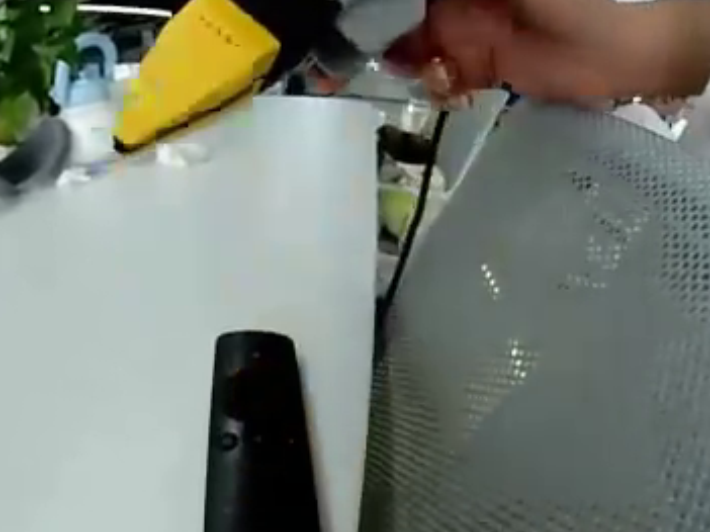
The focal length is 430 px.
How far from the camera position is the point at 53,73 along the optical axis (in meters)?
0.444

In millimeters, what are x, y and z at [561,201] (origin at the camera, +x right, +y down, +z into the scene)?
(87, -31, 165)

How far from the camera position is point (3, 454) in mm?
122

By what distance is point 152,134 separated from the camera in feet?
0.331

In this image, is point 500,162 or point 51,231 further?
point 51,231

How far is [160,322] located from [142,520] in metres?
0.121

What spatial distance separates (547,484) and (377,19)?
14.8 cm

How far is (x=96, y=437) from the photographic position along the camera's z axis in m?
0.141

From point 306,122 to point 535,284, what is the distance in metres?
0.758

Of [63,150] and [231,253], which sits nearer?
[231,253]

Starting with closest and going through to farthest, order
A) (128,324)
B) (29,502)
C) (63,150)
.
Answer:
(29,502), (128,324), (63,150)

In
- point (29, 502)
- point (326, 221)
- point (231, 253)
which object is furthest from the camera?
point (326, 221)

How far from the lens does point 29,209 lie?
0.380 meters

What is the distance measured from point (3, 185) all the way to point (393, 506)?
523mm

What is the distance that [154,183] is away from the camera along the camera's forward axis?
441 mm

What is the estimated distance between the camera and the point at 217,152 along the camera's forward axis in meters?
0.571

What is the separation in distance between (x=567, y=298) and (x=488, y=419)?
2.19 inches

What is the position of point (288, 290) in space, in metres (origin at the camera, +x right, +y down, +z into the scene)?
(-0.040, 0.015, 0.258)

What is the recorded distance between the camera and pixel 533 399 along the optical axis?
0.140m

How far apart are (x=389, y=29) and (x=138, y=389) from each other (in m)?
0.176

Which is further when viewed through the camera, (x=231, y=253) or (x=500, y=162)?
(x=231, y=253)

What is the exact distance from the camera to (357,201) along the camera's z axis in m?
0.417

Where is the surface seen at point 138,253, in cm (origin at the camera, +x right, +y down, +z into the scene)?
(-15.6, -1.5, 28.7)
